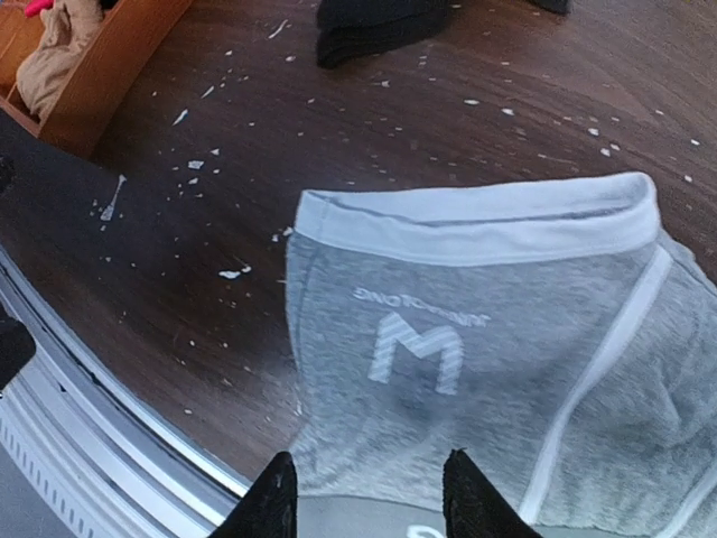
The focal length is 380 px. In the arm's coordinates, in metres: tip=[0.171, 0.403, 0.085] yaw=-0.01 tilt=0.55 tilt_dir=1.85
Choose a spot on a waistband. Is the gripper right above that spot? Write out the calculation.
Waistband: pixel (566, 210)
Where the gripper would land: (394, 411)
Gap right in the image ≈ 0.082 m
Gap up in the image ≈ 0.087 m
Image right, in the arm's axes = (cos(yaw), sin(yaw)) = (cos(-0.01), sin(-0.01)) = (1.000, -0.010)
Image up, in the arm's axes = (-sin(yaw), cos(yaw)) = (0.010, 1.000)
Move = gap right × image right + gap up × image up = 0.082 × (1.000, -0.010) + 0.087 × (0.010, 1.000) = (0.083, 0.086) m
New position = tip + move = (0.171, 0.403) + (0.083, 0.086) = (0.254, 0.489) m
Length of the move = √(0.083² + 0.086²) = 0.120 m
Lined up (within 0.02 m)? 0.120 ≥ 0.02, so no
